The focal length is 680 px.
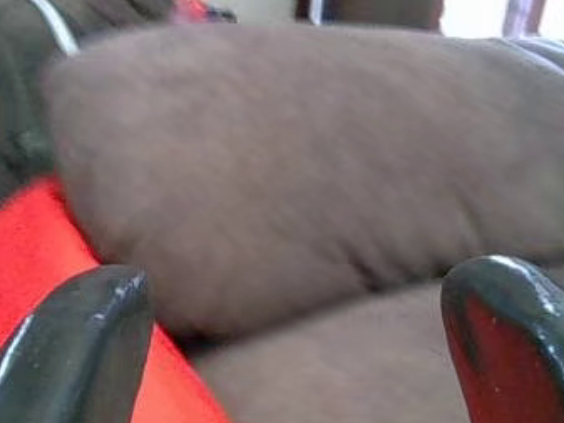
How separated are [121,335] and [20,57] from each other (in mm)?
653

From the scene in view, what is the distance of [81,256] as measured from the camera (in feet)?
1.32

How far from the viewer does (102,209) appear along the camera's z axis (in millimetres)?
406

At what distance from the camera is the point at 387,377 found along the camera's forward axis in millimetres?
374

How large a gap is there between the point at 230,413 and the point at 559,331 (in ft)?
1.00

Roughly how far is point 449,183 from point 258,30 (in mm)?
182

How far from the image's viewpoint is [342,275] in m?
0.44

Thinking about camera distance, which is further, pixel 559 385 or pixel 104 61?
pixel 104 61

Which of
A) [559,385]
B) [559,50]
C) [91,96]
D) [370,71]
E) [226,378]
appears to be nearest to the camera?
[559,385]

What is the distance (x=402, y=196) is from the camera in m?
0.46

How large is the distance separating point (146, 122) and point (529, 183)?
0.960 ft

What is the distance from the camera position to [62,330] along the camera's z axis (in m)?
0.07

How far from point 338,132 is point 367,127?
2.4cm

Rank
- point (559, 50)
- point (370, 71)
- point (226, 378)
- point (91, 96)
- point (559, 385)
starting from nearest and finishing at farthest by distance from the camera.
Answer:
point (559, 385) < point (226, 378) < point (91, 96) < point (370, 71) < point (559, 50)

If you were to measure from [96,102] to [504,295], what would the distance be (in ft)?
1.28

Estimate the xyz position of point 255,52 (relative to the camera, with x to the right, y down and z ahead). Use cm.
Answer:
(-2.0, -11.3, 48.5)

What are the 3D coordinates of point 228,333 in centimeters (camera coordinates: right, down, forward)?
(-3.3, 7.5, 41.3)

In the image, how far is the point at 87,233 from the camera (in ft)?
1.37

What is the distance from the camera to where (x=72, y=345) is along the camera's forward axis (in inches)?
2.83

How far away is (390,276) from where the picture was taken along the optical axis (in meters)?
0.46

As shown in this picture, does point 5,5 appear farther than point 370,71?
Yes

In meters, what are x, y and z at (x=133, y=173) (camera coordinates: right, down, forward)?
(-0.090, -0.023, 0.404)

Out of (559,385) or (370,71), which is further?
(370,71)
